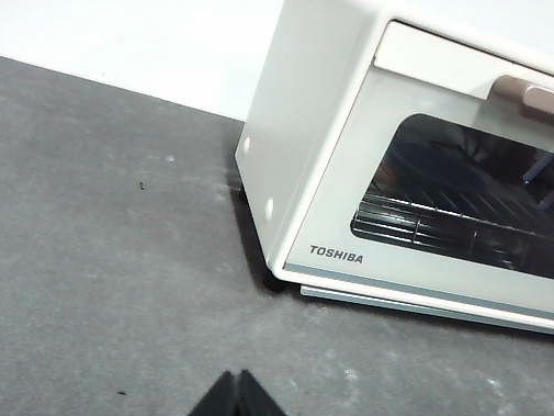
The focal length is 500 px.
Distance the end effector must still advance to draw even with the cream Toshiba oven seen at (462, 121) (mm)? Use a full sentence.

Counting only the direction the gripper points, the cream Toshiba oven seen at (462, 121) is ahead of the jaw tips by 207 mm.

Could you work out how far sideways the hand needs to shift to line up with the cream Toshiba oven seen at (462, 121) (mm)? Use a full sentence.

The lateral shift required before the jaws line up with the cream Toshiba oven seen at (462, 121) is 134 mm right.

In the image seen by the wrist camera, must the arm shift upward or downward to aim at the cream Toshiba oven seen at (462, 121)? Use a full sentence.

For the fingers to point right at the cream Toshiba oven seen at (462, 121), the wrist-cam view says move up.

